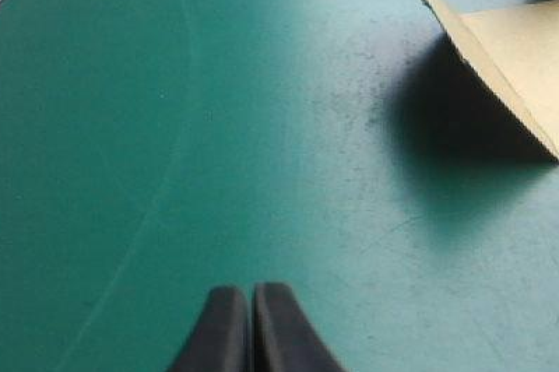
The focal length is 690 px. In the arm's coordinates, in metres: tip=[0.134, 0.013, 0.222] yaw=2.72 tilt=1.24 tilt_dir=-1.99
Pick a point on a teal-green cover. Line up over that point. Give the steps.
Teal-green cover: pixel (150, 133)
Where the gripper would land: below the image
Offset right in the image ≈ -0.060 m
Offset up in the image ≈ 0.283 m
Image right, in the arm's axes = (cos(yaw), sin(yaw)) = (cos(2.72), sin(2.72)) = (-0.912, 0.409)
Image up, in the arm's axes = (-sin(yaw), cos(yaw)) = (-0.409, -0.912)
Move = offset right × image right + offset up × image up = -0.060 × (-0.912, 0.409) + 0.283 × (-0.409, -0.912) = (-0.061, -0.283) m
New position = tip + move = (0.134, 0.013) + (-0.061, -0.283) = (0.073, -0.270) m
Length of the move = √((-0.061)² + (-0.283)²) = 0.289 m
Lined up before moving (within 0.02 m)? 0.289 ≥ 0.02, so no
